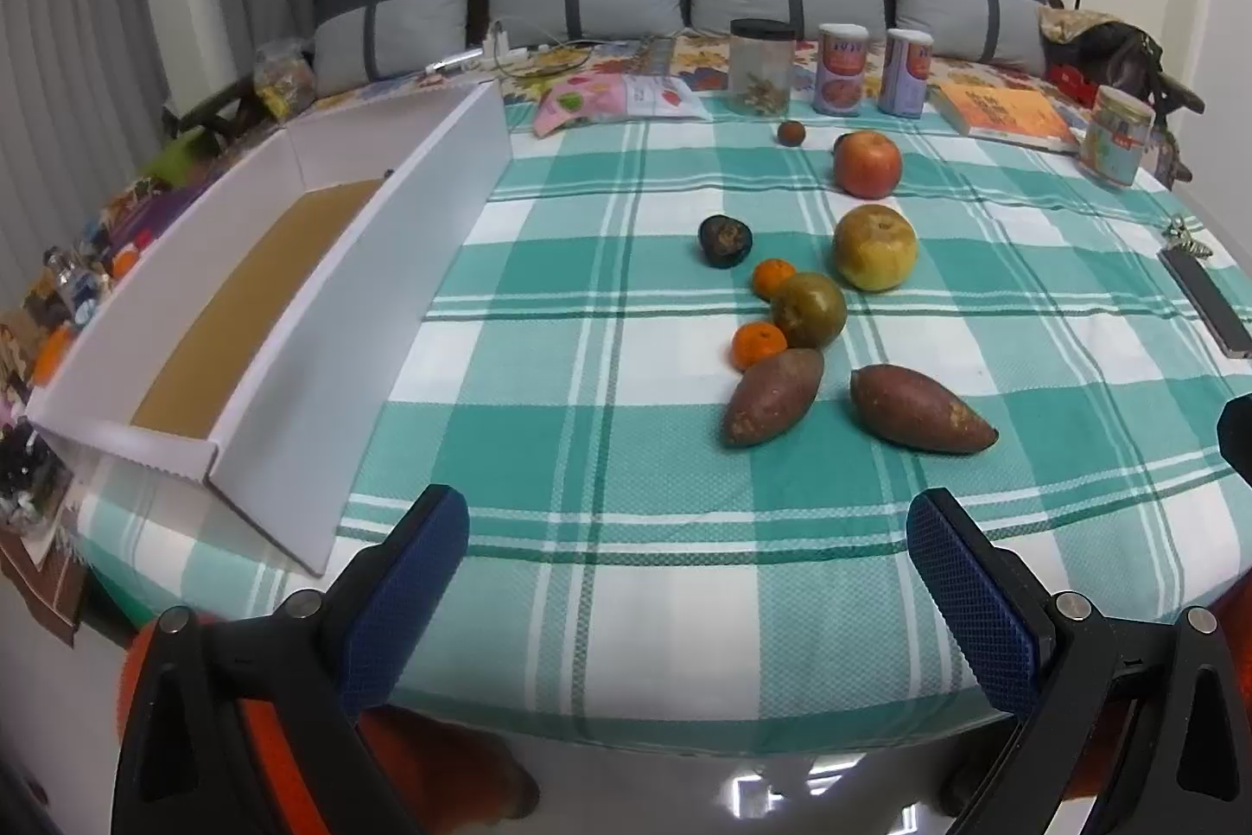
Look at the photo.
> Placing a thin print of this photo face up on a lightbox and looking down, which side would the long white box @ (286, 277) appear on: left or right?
Left
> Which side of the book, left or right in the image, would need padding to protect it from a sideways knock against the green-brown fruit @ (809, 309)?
Left
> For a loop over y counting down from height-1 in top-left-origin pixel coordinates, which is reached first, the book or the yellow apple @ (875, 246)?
The yellow apple
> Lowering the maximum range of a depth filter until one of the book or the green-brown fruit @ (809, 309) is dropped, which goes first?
The book
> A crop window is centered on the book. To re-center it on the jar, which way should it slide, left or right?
Left
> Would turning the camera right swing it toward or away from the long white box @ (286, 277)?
Away from
